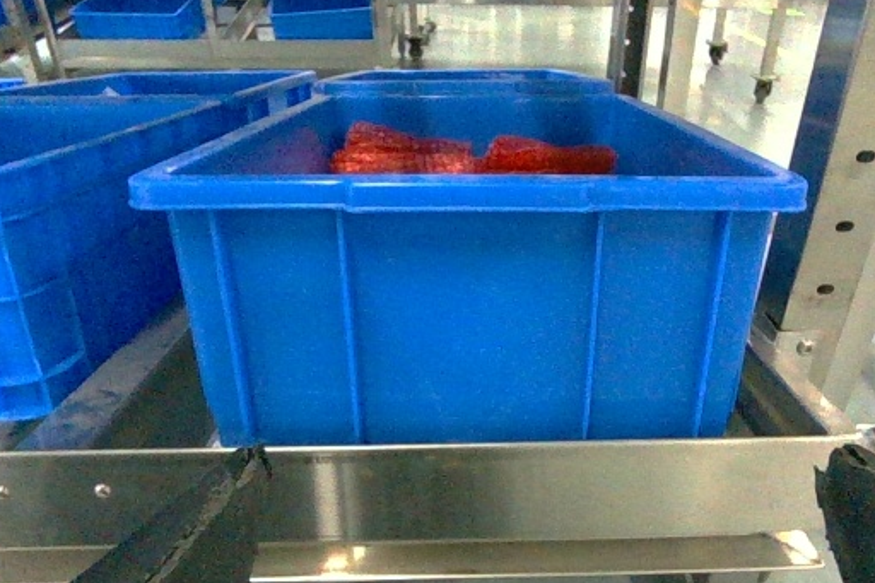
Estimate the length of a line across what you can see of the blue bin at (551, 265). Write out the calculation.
Physical span ≈ 30.5 cm
Edges: (181, 272), (761, 262)
Span in pixels = √((761 − 181)² + (272 − 262)²) = 580 px
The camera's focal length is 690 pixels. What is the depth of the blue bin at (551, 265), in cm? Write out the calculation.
Distance from the camera = focal length × physical span / span in pixels = 690 × 30.5 / 580 = 36.3 cm
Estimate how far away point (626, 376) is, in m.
0.389
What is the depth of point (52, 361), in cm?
44.1
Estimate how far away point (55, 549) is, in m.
0.396
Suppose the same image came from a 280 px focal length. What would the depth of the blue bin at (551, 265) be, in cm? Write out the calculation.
Distance from the camera = focal length × physical span / span in pixels = 280 × 30.5 / 580 = 14.7 cm
